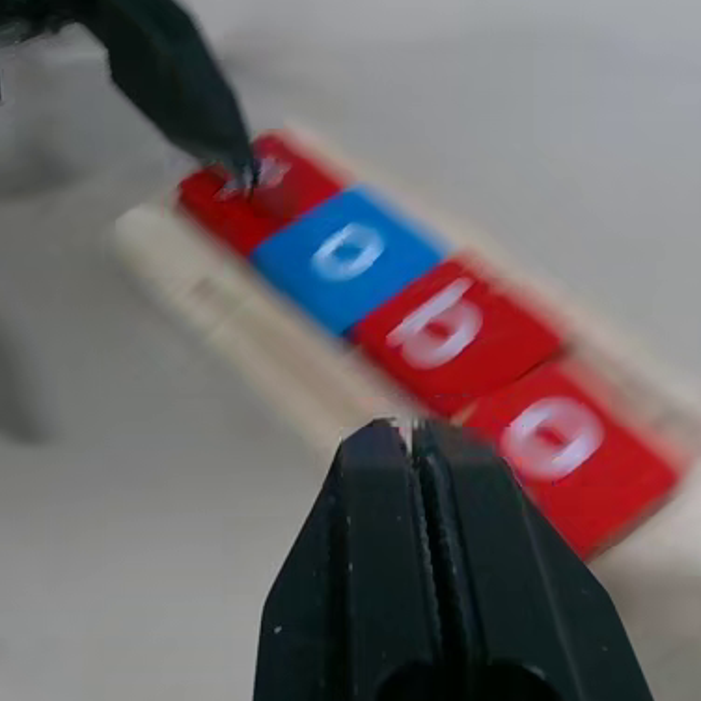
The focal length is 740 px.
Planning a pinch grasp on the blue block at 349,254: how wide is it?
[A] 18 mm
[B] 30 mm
B
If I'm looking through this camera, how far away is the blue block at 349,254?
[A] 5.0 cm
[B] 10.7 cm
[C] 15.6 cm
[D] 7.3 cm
C
